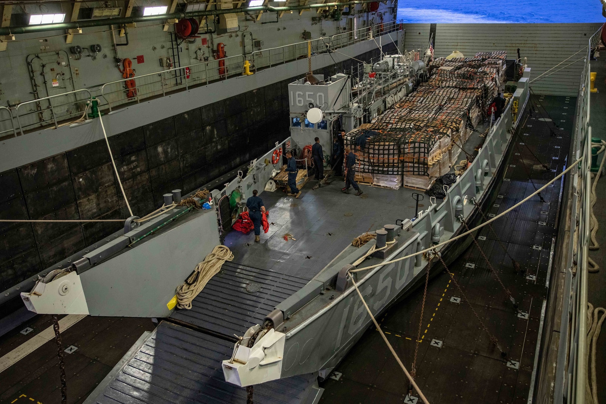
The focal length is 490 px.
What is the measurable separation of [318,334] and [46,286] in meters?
2.89

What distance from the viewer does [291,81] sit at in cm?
1622

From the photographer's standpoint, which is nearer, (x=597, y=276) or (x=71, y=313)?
(x=597, y=276)

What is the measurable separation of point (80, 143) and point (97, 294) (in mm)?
4618

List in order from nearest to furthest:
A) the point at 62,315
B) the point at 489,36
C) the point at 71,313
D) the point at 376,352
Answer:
1. the point at 71,313
2. the point at 376,352
3. the point at 62,315
4. the point at 489,36

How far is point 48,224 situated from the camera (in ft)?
28.7

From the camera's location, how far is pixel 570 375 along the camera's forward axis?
258 cm

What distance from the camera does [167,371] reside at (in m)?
5.78

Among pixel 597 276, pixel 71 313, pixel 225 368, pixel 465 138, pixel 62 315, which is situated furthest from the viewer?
pixel 465 138

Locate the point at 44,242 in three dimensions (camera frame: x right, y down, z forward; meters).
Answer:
(-4.62, 0.73, 8.67)

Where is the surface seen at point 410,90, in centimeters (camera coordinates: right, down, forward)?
(314, -327, 1422)

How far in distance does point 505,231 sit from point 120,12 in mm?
9476

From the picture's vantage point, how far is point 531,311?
7676mm

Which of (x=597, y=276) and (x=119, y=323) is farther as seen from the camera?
(x=119, y=323)

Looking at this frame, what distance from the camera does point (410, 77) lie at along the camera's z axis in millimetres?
14539

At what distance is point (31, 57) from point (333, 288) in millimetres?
7278

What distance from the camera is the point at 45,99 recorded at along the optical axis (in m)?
9.20

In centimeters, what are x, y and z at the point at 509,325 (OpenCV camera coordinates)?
(313, 187, 734)

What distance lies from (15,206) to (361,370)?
6208 millimetres

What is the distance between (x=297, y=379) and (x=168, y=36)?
381 inches

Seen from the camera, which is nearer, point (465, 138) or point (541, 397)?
point (541, 397)

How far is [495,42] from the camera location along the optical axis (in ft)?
71.2

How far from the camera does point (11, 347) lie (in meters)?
7.40
